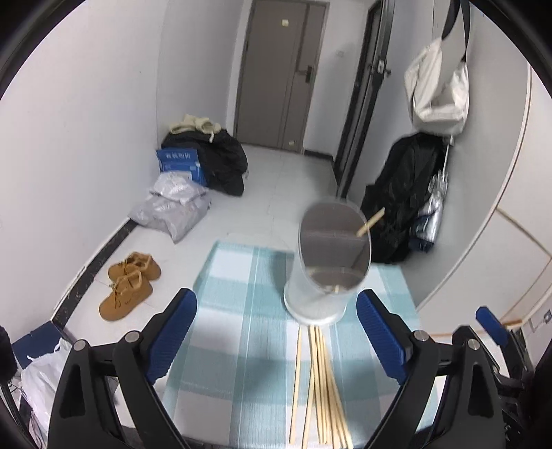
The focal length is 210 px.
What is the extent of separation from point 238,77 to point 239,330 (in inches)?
97.43

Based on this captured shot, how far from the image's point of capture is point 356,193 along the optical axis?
1232mm

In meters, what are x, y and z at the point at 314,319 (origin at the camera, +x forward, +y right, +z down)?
(0.308, 0.060, 0.130)

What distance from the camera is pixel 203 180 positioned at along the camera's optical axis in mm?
1225

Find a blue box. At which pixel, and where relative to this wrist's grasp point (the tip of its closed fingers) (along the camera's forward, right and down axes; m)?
[181, 164], offset (0.991, -0.557, -0.452)

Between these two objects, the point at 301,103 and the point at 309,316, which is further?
the point at 301,103

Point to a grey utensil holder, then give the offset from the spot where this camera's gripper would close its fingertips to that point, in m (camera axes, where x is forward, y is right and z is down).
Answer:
[321,276], offset (0.135, 0.059, 0.019)

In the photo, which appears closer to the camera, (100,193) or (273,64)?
(100,193)

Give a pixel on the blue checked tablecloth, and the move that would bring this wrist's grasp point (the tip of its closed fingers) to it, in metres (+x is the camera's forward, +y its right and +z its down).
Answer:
(238,304), offset (0.187, -0.058, 0.073)

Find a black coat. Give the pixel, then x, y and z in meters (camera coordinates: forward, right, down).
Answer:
(404,197), at (0.484, 0.340, -0.100)

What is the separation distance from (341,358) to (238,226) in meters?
0.962

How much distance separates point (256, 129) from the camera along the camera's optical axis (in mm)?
2276

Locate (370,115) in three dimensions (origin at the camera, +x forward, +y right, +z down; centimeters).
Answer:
(80.7, 44.2, -55.6)

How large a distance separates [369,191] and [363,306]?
0.707 m

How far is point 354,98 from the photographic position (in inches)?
65.55

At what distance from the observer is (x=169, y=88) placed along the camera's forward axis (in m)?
0.946

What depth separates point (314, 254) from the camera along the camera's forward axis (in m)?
0.278

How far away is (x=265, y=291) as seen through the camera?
1.141 feet

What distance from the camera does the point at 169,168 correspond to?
3.717 feet

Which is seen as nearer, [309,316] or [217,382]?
[217,382]

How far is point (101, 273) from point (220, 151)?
0.946 m
